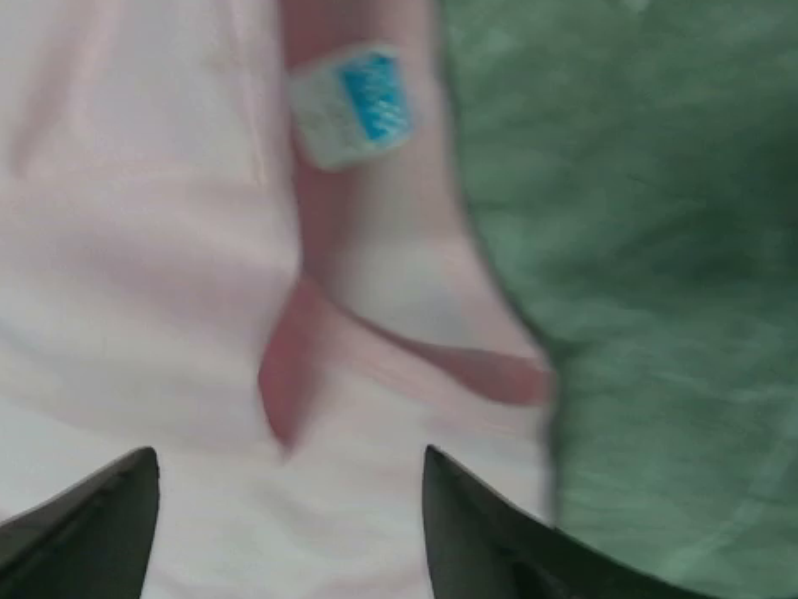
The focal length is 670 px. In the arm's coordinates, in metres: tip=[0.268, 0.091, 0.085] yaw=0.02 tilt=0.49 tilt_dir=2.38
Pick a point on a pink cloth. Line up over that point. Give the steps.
Pink cloth: pixel (50, 244)
Going straight down, the gripper lands at: (379, 330)
Error right in the picture ≈ -0.117 m
Error up in the picture ≈ 0.015 m
Picture right, in the arm's axes = (cos(yaw), sin(yaw)) = (cos(0.02), sin(0.02)) = (1.000, 0.020)
Picture up, in the arm's axes = (-sin(yaw), cos(yaw)) = (-0.020, 1.000)
Move = error right · picture right + error up · picture up = -0.117 · (1.000, 0.020) + 0.015 · (-0.020, 1.000) = (-0.117, 0.013) m
New position = tip + move = (0.268, 0.091) + (-0.117, 0.013) = (0.151, 0.104) m
Length of the move = √((-0.117)² + 0.013²) = 0.118 m
Lined up before moving (within 0.02 m)? 0.118 ≥ 0.02, so no
